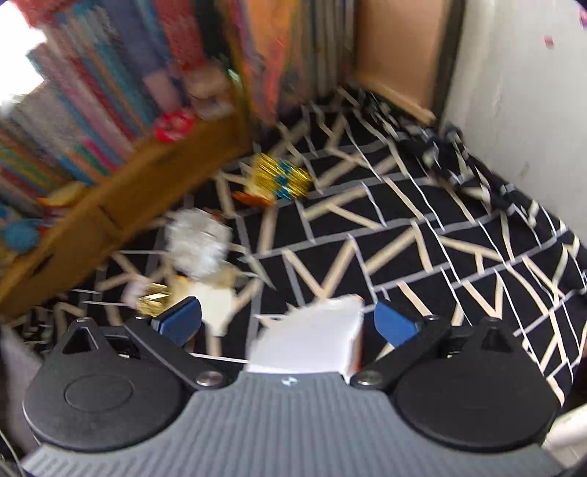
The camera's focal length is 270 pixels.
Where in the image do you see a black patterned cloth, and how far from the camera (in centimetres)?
<422, 220>, 30.4 centimetres
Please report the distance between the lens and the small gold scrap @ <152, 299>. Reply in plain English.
The depth at the small gold scrap @ <152, 299> is 26.3 centimetres.
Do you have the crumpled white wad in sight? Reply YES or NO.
YES
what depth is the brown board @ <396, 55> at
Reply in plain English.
The brown board @ <396, 55> lies at roughly 30.9 centimetres from the camera.
